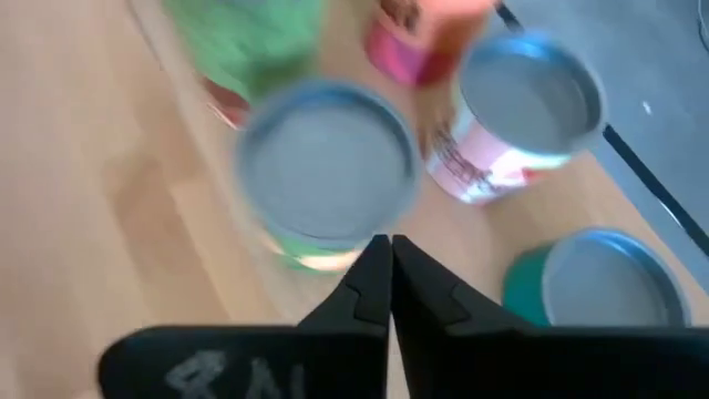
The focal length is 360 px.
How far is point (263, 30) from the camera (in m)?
0.125
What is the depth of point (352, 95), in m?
0.135
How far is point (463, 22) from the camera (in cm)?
17.0
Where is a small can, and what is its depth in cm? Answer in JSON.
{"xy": [328, 162], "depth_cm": 12.6}
